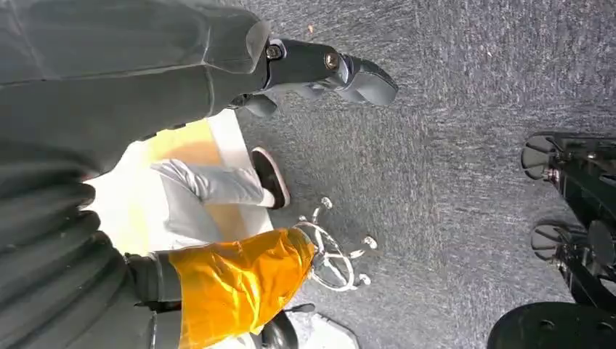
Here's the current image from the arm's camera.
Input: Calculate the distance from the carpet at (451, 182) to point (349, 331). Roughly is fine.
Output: roughly 118 cm
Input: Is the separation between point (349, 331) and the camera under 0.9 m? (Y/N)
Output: N.
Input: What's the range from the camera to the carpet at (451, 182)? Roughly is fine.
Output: 83 cm.
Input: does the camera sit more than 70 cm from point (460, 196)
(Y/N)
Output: Y.
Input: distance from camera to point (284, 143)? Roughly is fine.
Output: I'd estimate 128 cm.
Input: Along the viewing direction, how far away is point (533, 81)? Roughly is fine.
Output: Around 60 cm.
